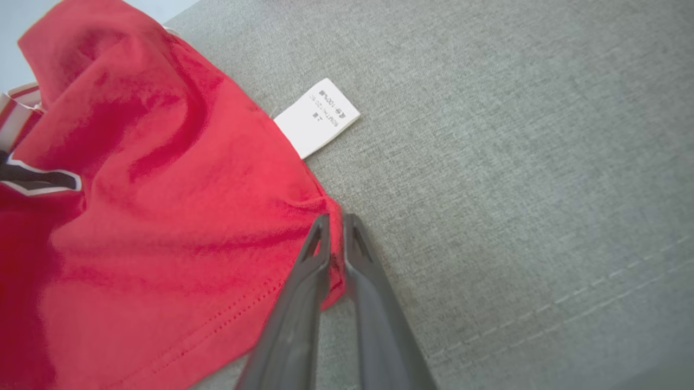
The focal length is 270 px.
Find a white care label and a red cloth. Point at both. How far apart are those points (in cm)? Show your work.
White care label: at (321, 114), depth ≈ 12.0 cm
Red cloth: at (148, 258), depth ≈ 12.1 cm
Offset across the image ≈ 10.4 cm
Depth offset = 12.1 - 12.0 = 0.1 cm
Total distance = √(offset across the image² + depth offset²) = √(10.4² + 0.1²) = 10.4 cm
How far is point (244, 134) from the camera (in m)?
0.126
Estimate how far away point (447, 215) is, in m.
0.090
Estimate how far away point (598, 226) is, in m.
0.076
